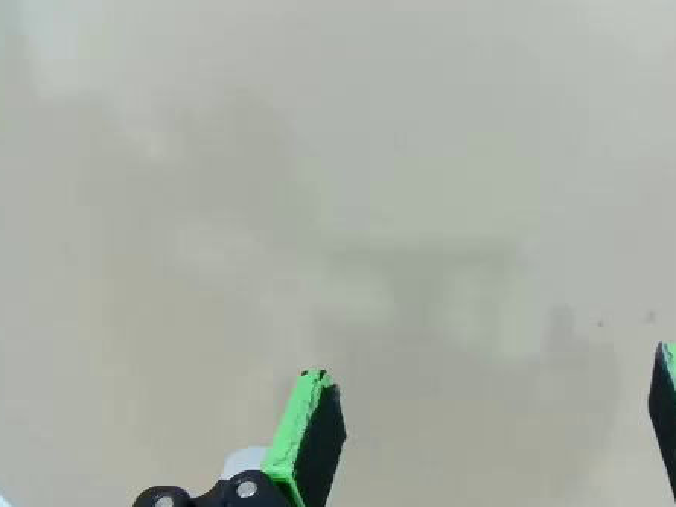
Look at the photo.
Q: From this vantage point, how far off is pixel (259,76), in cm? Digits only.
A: 27.3
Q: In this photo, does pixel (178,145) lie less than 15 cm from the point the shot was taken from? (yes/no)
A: no
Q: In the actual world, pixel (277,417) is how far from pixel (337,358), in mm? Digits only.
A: 42
